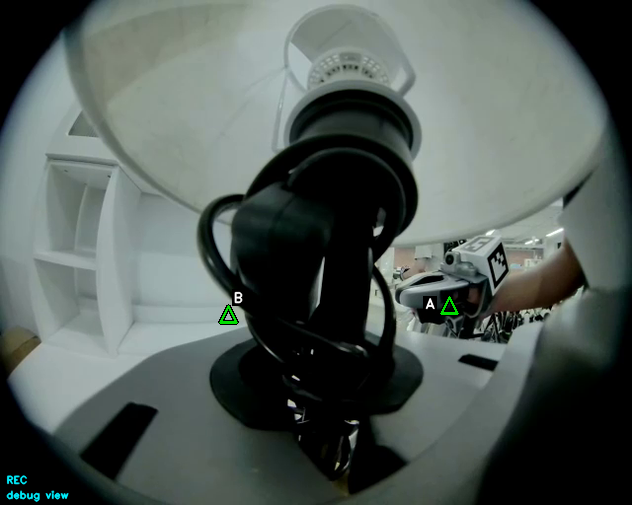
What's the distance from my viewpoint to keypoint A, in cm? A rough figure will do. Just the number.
16
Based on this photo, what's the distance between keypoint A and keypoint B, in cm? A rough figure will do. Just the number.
73
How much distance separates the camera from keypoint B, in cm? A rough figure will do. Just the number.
57
